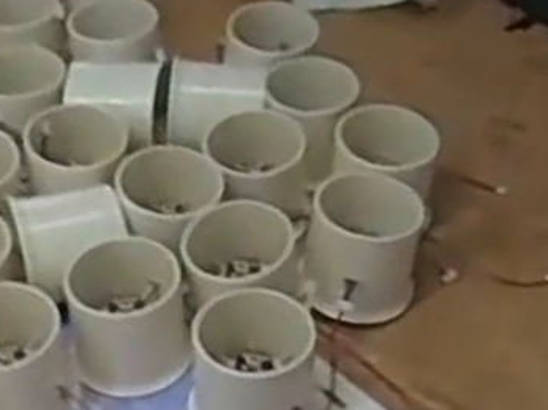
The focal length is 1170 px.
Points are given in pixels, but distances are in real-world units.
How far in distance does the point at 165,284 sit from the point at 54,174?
87 mm

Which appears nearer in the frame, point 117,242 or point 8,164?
point 117,242

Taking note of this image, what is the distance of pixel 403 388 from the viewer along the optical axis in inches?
20.43

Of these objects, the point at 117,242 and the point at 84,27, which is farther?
the point at 84,27

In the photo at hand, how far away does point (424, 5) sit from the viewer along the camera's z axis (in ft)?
2.528

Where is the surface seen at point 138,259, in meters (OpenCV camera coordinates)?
(-0.062, 0.025, 0.527)

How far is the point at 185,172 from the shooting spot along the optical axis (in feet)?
1.878

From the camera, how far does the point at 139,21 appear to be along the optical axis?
0.663 meters

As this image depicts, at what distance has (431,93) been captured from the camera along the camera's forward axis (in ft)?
2.301

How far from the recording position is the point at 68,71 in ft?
2.072

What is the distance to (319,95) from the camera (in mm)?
625

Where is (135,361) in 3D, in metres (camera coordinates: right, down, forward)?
(-0.062, 0.070, 0.519)

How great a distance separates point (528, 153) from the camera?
0.662m

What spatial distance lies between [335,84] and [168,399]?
20.7 centimetres

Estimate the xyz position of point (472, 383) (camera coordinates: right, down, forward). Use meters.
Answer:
(0.089, 0.081, 0.527)

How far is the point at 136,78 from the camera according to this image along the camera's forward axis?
2.076ft

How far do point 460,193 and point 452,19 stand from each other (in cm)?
17.6

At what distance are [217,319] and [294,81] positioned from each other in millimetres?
168

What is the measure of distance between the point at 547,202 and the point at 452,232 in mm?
60
